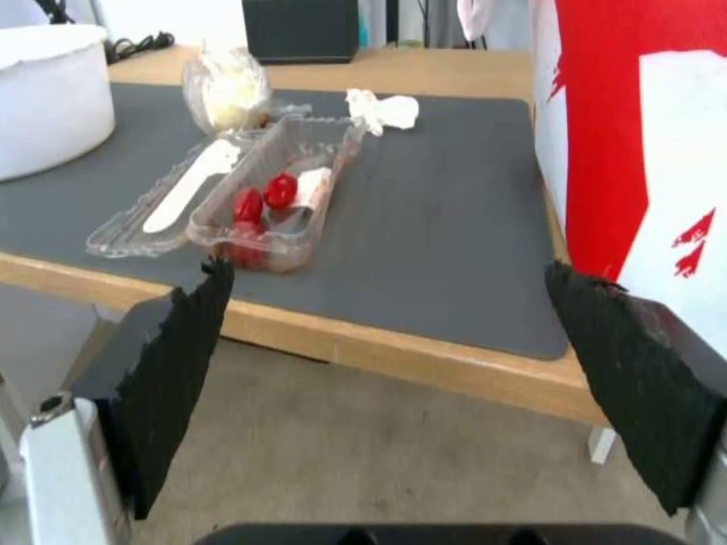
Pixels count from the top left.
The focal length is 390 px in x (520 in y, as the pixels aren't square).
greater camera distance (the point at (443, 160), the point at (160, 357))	the point at (443, 160)
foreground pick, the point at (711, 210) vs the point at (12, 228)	the point at (711, 210)
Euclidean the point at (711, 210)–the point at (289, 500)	94.2 cm
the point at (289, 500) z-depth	92.7 cm
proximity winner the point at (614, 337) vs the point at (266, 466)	the point at (614, 337)
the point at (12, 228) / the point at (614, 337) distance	48.7 cm
